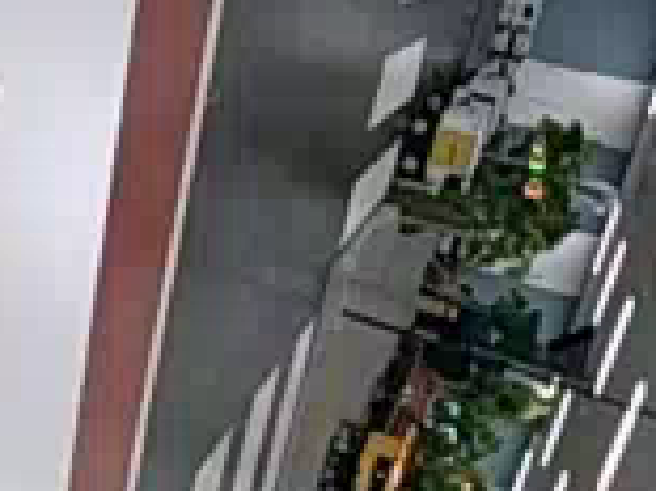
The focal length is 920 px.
Is the surface at (438, 27) out past 6.6 m from the camera?
Answer:
Yes.
Is the surface at (196, 277) out past 7 m from the camera?
Answer:
No.
Is the surface at (294, 44) out past 9.6 m from the camera?
Answer:
No.
Is the surface at (344, 179) out past 4 m from the camera?
Answer:
Yes.
Is the surface at (179, 319) out past 2 m from the camera?
Answer:
Yes.
Is the surface at (226, 40) out past 4 m from the camera?
Answer:
No.
Report the depth value at the surface at (429, 40). Give it in meters.
Answer:
It's roughly 8.77 m from the lens.
